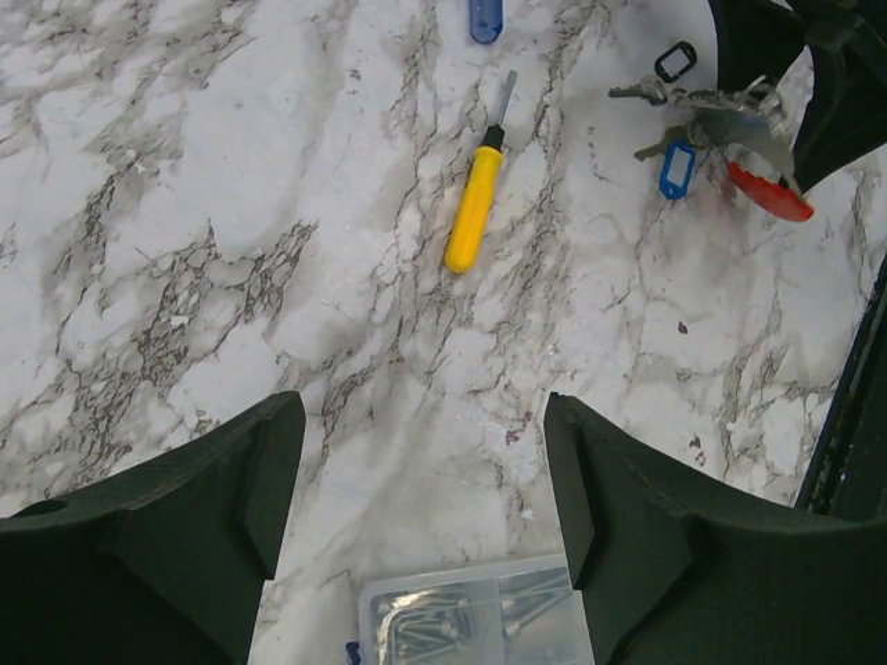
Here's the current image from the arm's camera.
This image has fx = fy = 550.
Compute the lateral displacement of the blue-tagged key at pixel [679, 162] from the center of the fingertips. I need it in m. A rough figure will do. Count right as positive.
+0.18
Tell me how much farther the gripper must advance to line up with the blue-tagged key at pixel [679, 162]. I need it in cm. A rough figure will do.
28
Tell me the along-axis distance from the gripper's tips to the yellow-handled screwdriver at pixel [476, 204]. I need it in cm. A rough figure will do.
19
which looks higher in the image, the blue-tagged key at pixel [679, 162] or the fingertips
the blue-tagged key at pixel [679, 162]
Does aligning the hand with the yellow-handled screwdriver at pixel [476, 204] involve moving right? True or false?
true
